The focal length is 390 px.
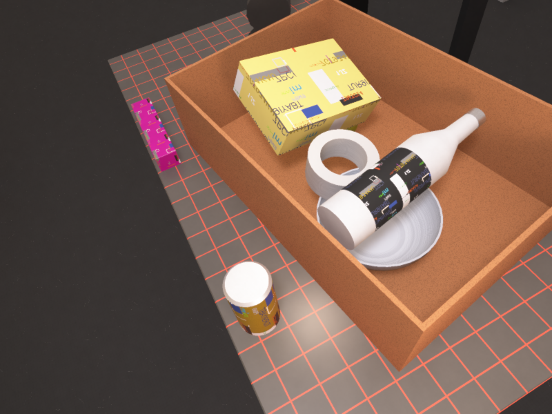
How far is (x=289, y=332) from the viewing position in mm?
591

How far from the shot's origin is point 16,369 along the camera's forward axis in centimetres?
143.3

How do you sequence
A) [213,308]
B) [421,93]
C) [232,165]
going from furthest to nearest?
[213,308] → [421,93] → [232,165]

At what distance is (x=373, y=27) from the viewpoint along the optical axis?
2.530ft

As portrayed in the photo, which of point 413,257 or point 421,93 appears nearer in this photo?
point 413,257

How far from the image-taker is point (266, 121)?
0.656 metres

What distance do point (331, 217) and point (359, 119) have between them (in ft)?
0.922

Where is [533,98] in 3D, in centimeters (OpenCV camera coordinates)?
(38.8, -16.3, 58.9)

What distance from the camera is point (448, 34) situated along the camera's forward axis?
2365 millimetres

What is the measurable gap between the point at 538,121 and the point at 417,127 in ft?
0.783

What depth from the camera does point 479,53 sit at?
2230mm

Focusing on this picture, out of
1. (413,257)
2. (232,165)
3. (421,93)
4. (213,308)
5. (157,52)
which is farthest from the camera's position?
(213,308)

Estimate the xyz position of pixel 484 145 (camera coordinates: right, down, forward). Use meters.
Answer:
(0.377, -0.112, 0.708)

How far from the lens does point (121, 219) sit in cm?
179.2

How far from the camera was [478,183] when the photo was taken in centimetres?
71.2

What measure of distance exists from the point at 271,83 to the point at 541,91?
6.405ft

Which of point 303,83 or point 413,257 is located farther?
point 303,83

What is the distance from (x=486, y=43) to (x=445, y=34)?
0.777ft

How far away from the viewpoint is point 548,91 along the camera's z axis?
6.536 ft

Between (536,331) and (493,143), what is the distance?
319 mm

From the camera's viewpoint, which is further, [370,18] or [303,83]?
[370,18]

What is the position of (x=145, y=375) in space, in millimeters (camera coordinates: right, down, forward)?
(-456, 591, 1372)

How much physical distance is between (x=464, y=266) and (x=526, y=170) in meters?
0.206
